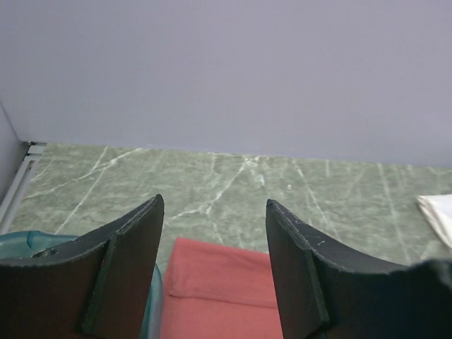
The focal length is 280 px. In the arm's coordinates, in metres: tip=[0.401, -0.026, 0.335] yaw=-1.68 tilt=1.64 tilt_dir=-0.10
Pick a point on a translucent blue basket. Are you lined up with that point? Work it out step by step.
Translucent blue basket: pixel (19, 244)
Where the gripper would land, going straight down: below the picture
Gap right in the picture ≈ -0.211 m
Gap up in the picture ≈ 0.074 m
Picture right, in the arm's axes = (cos(yaw), sin(yaw)) = (cos(-1.68), sin(-1.68)) = (-0.109, -0.994)
Picture up, in the arm's axes = (-sin(yaw), cos(yaw)) = (0.994, -0.109)
Move = gap right * picture right + gap up * picture up = -0.211 * (-0.109, -0.994) + 0.074 * (0.994, -0.109) = (0.097, 0.202) m
Goal = tip + move = (0.401, -0.026) + (0.097, 0.202) = (0.498, 0.176) m
Distance to move = sqrt(0.097^2 + 0.202^2) = 0.224 m
Lined up (within 0.02 m)? 0.224 >= 0.02, so no
